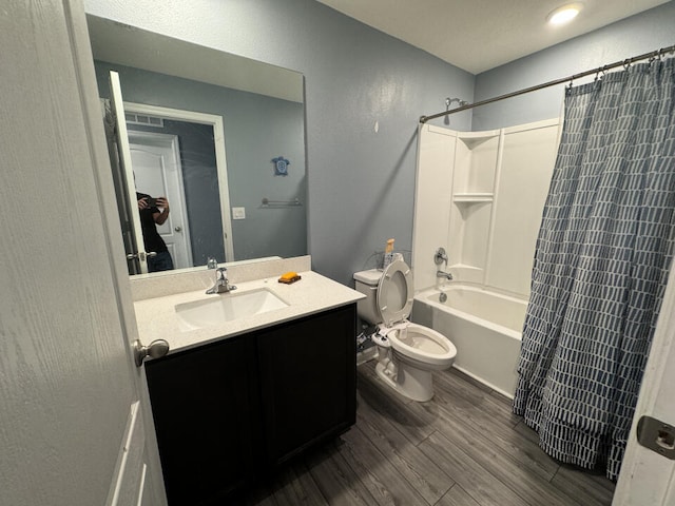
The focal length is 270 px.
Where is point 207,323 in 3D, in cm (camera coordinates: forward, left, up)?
(135, 66, -35)

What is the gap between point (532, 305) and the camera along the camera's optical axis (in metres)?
1.60

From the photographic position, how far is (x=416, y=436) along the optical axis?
5.16 feet

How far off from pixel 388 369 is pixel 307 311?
113cm

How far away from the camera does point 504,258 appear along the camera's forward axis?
2477 mm

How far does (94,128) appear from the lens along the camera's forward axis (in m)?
0.53

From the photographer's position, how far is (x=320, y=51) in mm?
1651

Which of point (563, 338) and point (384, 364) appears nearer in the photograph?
point (563, 338)

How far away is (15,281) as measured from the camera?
242mm

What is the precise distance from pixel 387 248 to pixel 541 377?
125 cm

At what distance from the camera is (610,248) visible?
50.3 inches

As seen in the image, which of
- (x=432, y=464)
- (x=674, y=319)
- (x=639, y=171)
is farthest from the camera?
(x=432, y=464)

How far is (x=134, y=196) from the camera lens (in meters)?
1.28

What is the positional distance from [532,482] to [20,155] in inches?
81.1

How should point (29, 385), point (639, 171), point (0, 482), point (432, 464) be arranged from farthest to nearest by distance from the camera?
point (432, 464) > point (639, 171) > point (29, 385) > point (0, 482)

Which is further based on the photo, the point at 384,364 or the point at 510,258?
the point at 510,258

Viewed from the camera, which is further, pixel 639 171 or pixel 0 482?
pixel 639 171

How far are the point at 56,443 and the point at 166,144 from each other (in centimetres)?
140

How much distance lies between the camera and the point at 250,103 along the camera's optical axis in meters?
1.55

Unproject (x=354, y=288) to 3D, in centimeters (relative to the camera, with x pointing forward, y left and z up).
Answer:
(209, -14, -27)

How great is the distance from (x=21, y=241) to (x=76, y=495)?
11.5 inches

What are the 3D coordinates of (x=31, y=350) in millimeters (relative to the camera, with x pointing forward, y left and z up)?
(254, 289, -92)

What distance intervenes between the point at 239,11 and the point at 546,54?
227 cm
